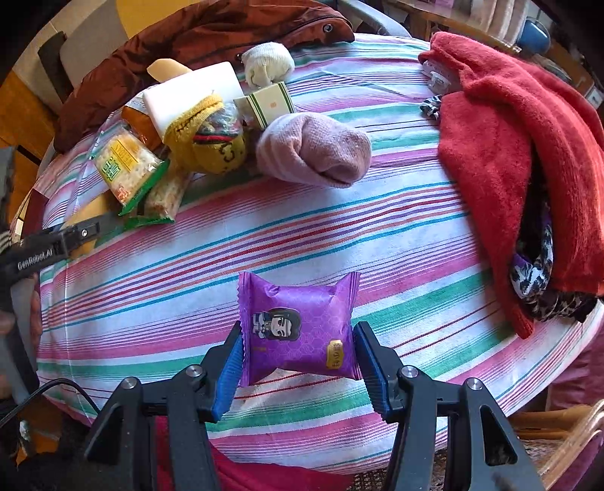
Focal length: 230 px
Taking the point at <441, 350> as the reference, how far behind it is the point at <434, 183> in depth in centimeters? Roughly is fine.
=> 3 cm
Is the camera closer to the point at <184, 341> than to the point at <368, 414>?
=> Nope
Estimate how far from the lens the point at <452, 294> is. [centimeters] Roughly is fine.
=> 13 cm
How far does the point at <288, 253> sit from the point at <452, 294> in centimeters? Roughly is fine.
=> 11 cm
Let me know the depth of the point at <288, 253>. [centimeters] Roughly is fine.
=> 15 cm
